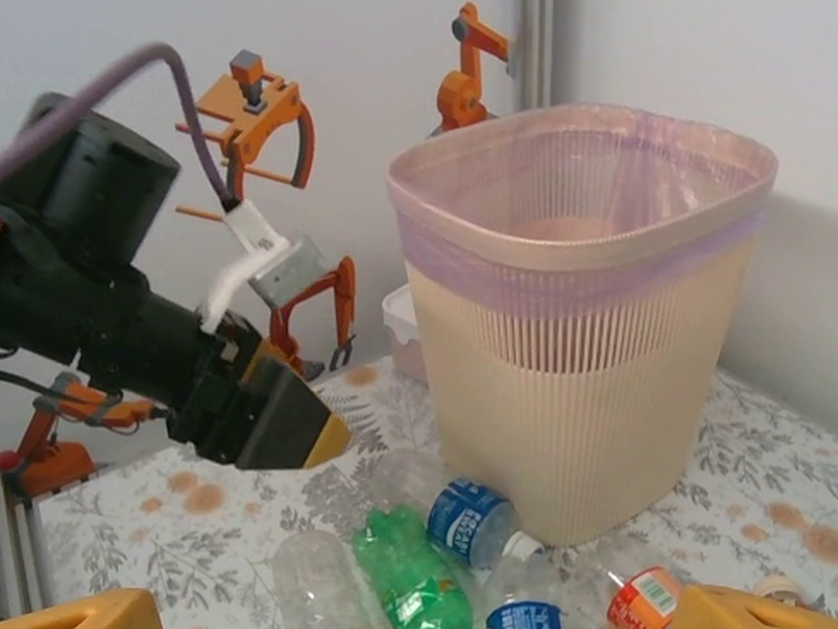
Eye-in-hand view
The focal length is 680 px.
If this photo were mirrored left to right, would the part of the bin at (554, 249) end up on the left half?

yes

Where should a robot be, right or left of the bin at (554, 249), to pull it away from the side edge of the picture it's nearest?

left

